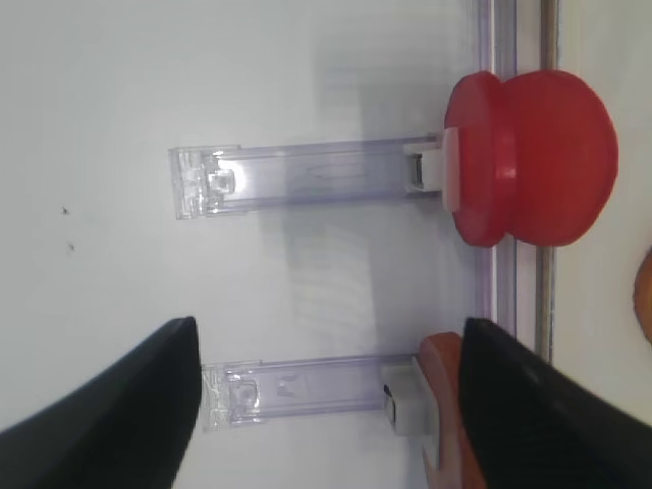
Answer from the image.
Question: What's farther from the viewpoint: pixel (x=471, y=199) or pixel (x=449, y=234)? Answer in a sentence.
Answer: Pixel (x=449, y=234) is deeper.

Question: Tell me which of pixel (x=500, y=229) and pixel (x=100, y=62) sits nearer to the lens. Answer in a sentence.
Answer: Pixel (x=500, y=229) is in front.

Question: Estimate depth: pixel (x=484, y=193). Tell me briefly.
Answer: 21.0 cm or so.

Question: I want to know how far pixel (x=90, y=159) is from the camera. Answer in a sentence.
Answer: I'd estimate 27.1 cm.

Question: depth from camera for pixel (x=196, y=276)
Tell me briefly.
Answer: Around 28.5 cm.

Question: How far is pixel (x=449, y=234) to pixel (x=90, y=159)? Answer in a sentence.
Answer: They're about 20.3 cm apart.

